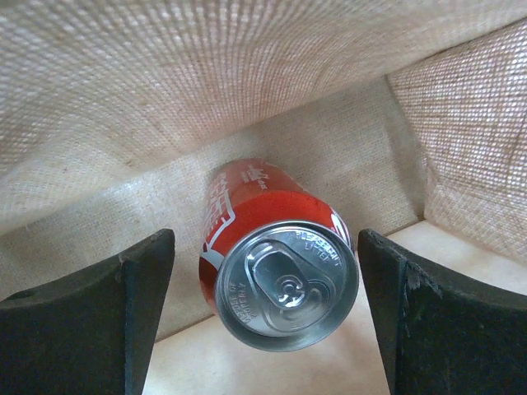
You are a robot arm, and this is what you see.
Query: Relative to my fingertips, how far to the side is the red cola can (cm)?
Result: Right 0.5 cm
